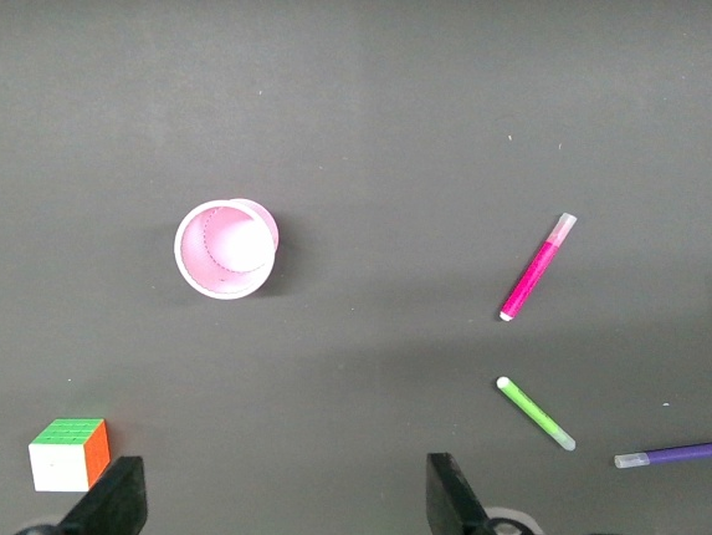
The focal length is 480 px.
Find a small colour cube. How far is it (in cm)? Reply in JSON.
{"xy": [68, 454], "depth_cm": 53.4}
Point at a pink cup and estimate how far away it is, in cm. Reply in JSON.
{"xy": [228, 249], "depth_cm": 52.9}
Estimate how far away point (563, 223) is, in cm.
52.4
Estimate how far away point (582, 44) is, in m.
0.481
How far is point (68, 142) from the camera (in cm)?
50.3
